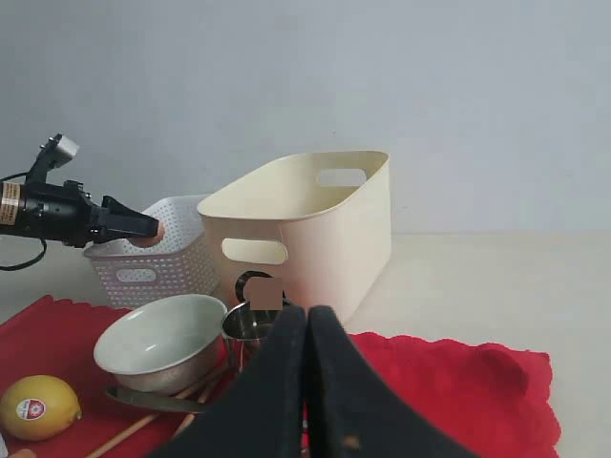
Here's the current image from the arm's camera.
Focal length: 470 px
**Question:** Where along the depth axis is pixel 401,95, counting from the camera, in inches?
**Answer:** Pixel 401,95 lies at roughly 23.4 inches from the camera.

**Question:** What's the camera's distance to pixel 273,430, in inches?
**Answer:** The camera sees pixel 273,430 at a depth of 2.6 inches.

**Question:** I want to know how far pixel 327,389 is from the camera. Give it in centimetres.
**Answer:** From the lens, pixel 327,389 is about 7.8 centimetres away.

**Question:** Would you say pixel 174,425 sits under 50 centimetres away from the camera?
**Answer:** Yes

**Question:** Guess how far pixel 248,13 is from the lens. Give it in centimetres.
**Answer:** The estimated depth of pixel 248,13 from the camera is 60.1 centimetres.

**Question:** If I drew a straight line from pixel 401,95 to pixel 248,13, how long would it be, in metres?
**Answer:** As the crow flies, pixel 401,95 to pixel 248,13 is 0.220 metres.

